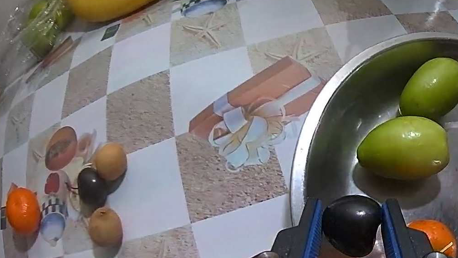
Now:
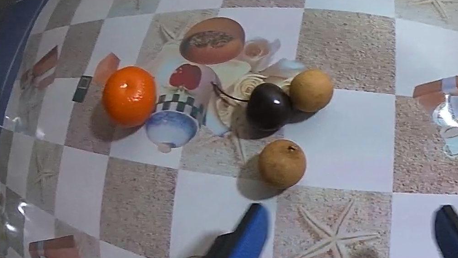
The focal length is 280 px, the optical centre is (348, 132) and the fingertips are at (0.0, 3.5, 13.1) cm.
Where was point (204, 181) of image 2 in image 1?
out of view
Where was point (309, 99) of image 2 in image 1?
[105, 170]
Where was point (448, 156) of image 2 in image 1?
[231, 171]
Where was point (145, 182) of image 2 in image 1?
out of view
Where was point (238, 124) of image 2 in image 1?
[84, 207]
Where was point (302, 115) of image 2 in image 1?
[114, 183]
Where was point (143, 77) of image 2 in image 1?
[25, 193]
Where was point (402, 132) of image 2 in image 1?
[185, 166]
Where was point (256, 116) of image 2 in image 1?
[84, 197]
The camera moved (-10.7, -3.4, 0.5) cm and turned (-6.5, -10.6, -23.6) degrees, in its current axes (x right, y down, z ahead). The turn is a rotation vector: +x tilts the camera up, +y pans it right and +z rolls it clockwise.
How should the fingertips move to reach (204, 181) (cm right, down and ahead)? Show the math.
Match in image 1: out of view, so can't triangulate
Depth by eye ≈ 15.2 cm
Right of the camera ≈ -8.8 cm
Down from the camera ≈ 3.0 cm
Offset = (right, down, depth) − fingertips = (-8.8, 3.0, 15.2) − (0.0, 3.5, 13.1) = (-8.8, -0.5, 2.1) cm
Would the fingertips close on that exact spot? no
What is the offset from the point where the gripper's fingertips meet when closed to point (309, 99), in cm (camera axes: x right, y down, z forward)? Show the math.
Match in image 1: (105, 170)
Lens distortion: too large to triangulate
Depth by eye ≈ 15.2 cm
Right of the camera = (x − centre x) × depth / focal length = (309 − 348) × 15.2 / 280 = -2.1 cm
Down from the camera = (y − centre y) × depth / focal length = (99 − 132) × 15.2 / 280 = -1.8 cm
Offset = (right, down, depth) − fingertips = (-2.1, -1.8, 15.2) − (0.0, 3.5, 13.1) = (-2.1, -5.3, 2.1) cm
Would the fingertips close on that exact spot? no
